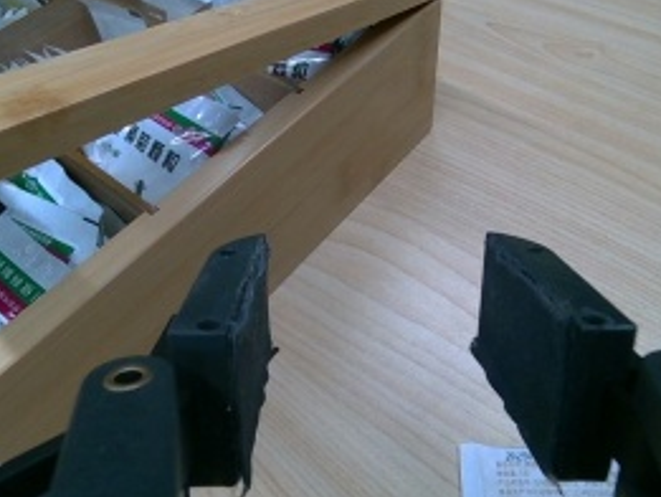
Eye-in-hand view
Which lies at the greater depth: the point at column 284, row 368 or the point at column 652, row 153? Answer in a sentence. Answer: The point at column 652, row 153 is further.
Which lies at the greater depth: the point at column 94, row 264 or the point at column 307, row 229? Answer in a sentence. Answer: The point at column 307, row 229 is further.
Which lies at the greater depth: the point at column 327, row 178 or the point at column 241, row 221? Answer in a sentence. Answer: The point at column 327, row 178 is further.
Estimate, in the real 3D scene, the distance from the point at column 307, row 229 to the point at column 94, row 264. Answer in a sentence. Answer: I'd say 3.7 inches.
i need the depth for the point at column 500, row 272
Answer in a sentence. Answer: The depth is 3.7 inches.
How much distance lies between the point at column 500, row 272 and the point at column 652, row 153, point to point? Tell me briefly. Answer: Around 8.6 inches.
